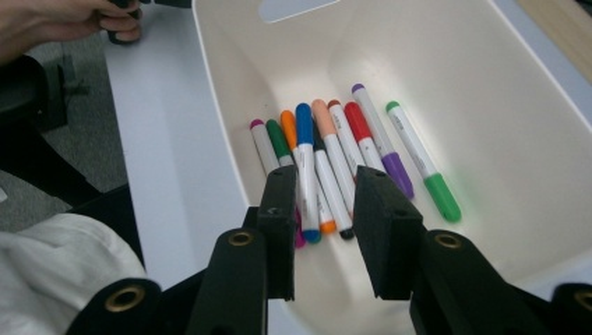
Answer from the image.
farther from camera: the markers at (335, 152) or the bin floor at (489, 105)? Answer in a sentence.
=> The markers, it's more distant.
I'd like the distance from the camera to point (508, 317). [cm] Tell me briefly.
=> Estimated at 4.9 centimetres.
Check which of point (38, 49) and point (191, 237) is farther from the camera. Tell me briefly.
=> Probably point (38, 49).
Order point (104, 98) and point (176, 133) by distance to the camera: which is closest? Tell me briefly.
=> Point (176, 133).
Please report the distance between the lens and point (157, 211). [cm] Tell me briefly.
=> 31.2 centimetres, roughly.
